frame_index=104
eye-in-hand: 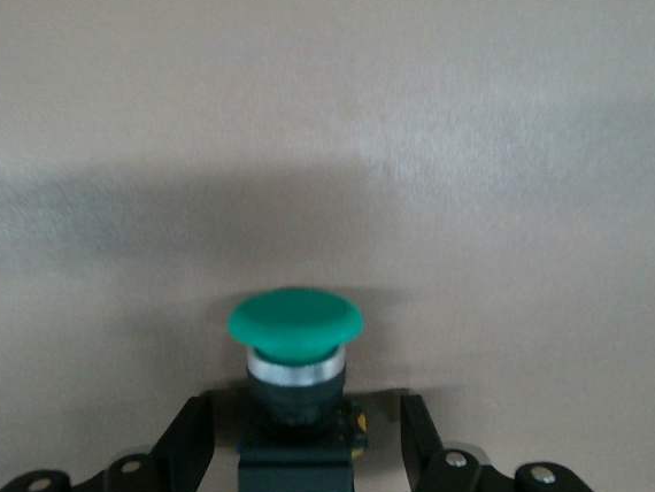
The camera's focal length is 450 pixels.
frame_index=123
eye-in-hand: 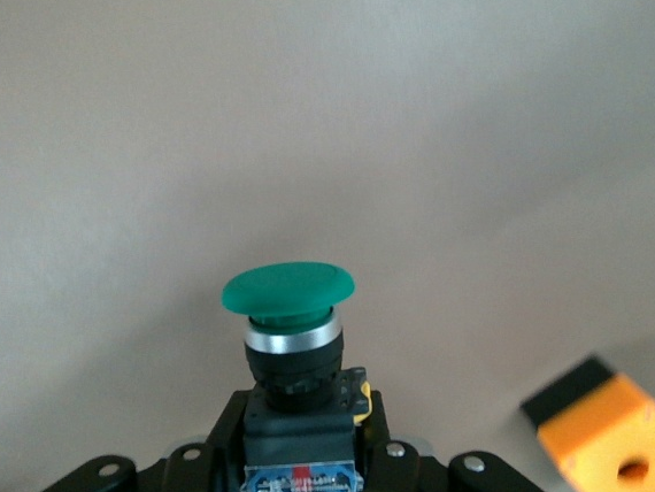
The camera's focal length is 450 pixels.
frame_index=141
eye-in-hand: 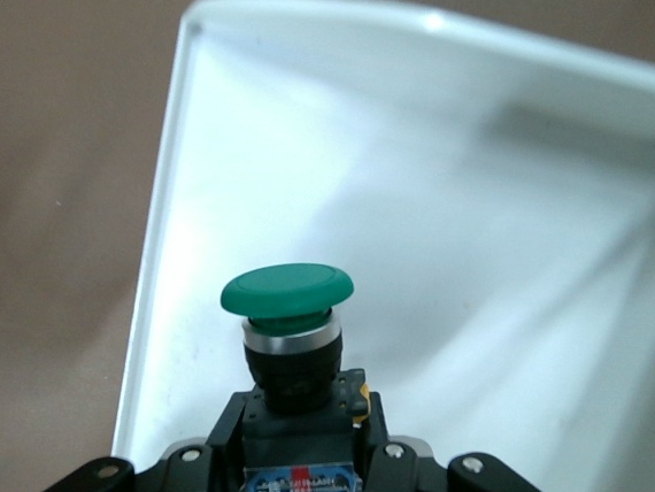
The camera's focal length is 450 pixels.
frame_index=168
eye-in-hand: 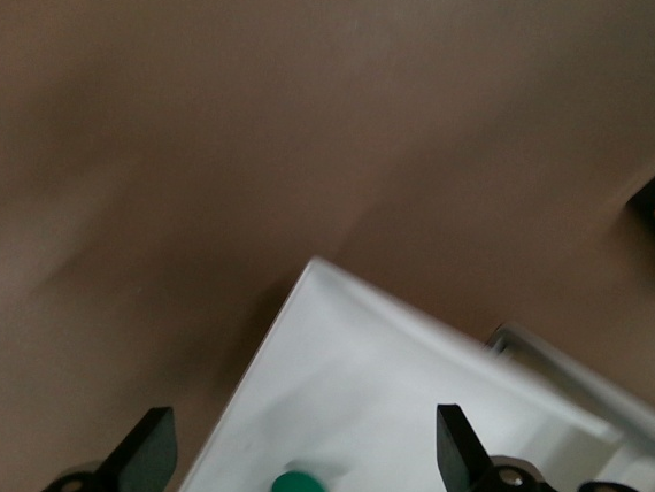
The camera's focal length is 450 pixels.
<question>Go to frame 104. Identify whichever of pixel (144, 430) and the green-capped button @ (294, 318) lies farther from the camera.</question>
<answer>It's pixel (144, 430).</answer>
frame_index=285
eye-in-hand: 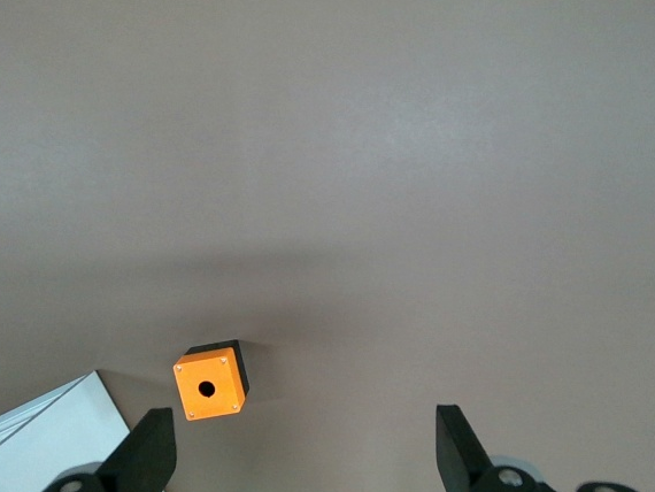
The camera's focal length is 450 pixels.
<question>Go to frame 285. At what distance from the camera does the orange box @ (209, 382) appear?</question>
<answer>I'd say 57.4 centimetres.</answer>
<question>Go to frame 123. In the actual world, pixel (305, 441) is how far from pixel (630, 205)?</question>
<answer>29.1 centimetres or so.</answer>
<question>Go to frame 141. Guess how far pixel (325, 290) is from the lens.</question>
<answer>I'd say 13.1 centimetres.</answer>
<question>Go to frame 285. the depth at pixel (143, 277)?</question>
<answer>That's 61.3 centimetres.</answer>
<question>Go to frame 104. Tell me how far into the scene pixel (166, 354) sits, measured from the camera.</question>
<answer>Pixel (166, 354) sits about 15.0 centimetres away.</answer>
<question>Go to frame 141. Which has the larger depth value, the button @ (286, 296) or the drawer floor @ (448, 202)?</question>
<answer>the drawer floor</answer>
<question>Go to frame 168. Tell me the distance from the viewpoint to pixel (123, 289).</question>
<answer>34.6 centimetres from the camera.</answer>
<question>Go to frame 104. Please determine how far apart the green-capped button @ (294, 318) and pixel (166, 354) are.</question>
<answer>Roughly 5.1 centimetres in a straight line.</answer>
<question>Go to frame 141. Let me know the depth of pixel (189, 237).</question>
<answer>Roughly 22.2 centimetres from the viewpoint.</answer>
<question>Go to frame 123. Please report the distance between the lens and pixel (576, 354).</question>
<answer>About 33.5 centimetres from the camera.</answer>
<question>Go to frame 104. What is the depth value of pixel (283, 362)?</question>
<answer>About 12.7 centimetres.</answer>
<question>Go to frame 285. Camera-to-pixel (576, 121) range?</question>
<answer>Roughly 56.2 centimetres.</answer>
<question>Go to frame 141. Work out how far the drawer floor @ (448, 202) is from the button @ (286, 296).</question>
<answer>My estimate is 12.3 centimetres.</answer>
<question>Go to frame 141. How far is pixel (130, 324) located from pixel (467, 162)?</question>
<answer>Around 22.0 centimetres.</answer>
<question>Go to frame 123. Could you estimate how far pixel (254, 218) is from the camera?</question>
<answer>Estimated at 30.2 centimetres.</answer>
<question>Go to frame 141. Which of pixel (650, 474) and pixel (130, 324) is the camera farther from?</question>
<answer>Probably pixel (130, 324).</answer>
